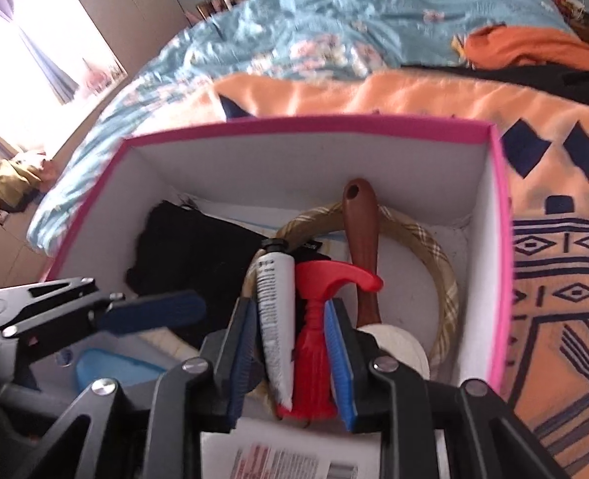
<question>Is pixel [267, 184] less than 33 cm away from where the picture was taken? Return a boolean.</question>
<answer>True</answer>
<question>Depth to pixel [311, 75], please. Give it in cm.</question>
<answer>53.7 cm.</answer>
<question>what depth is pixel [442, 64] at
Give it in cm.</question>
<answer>About 53.0 cm from the camera.</answer>
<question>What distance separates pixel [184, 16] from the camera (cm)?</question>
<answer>Pixel [184, 16] sits about 206.7 cm away.</answer>
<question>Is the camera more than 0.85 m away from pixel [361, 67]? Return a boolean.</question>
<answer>False</answer>
